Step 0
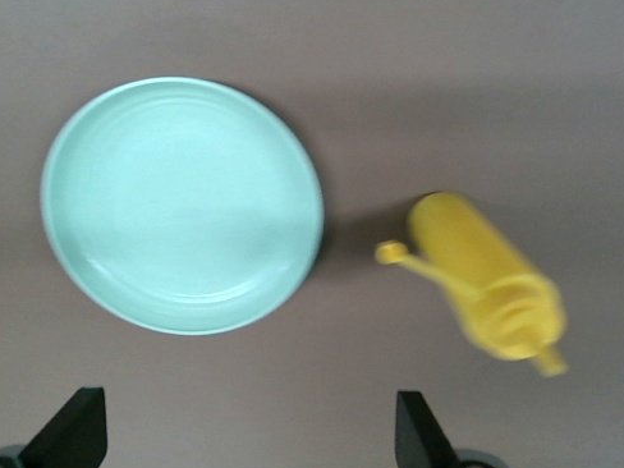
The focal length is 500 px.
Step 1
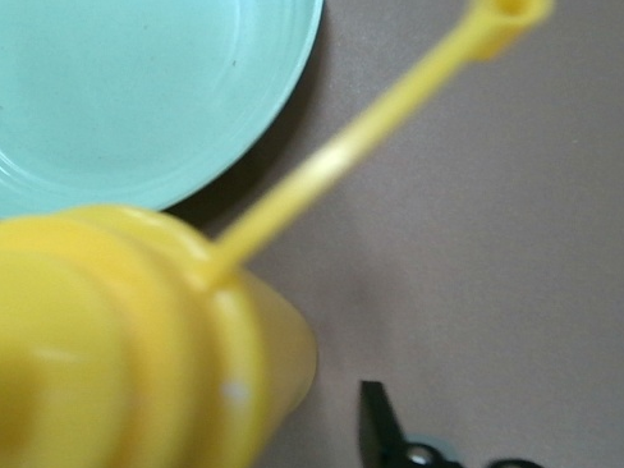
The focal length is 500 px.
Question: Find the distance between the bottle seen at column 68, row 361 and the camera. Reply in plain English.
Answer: I'd estimate 56 mm.

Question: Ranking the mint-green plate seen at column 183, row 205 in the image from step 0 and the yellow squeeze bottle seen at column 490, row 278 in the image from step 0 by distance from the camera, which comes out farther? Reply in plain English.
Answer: The mint-green plate, it's more distant.

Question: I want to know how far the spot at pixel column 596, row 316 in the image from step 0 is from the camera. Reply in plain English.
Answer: Maybe 435 mm.

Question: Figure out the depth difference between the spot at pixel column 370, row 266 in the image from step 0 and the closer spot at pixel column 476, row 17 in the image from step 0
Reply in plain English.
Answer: The spot at pixel column 370, row 266 in the image from step 0 is farther by 72 mm.

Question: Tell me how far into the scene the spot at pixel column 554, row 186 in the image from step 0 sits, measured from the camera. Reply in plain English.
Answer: 384 mm, roughly.

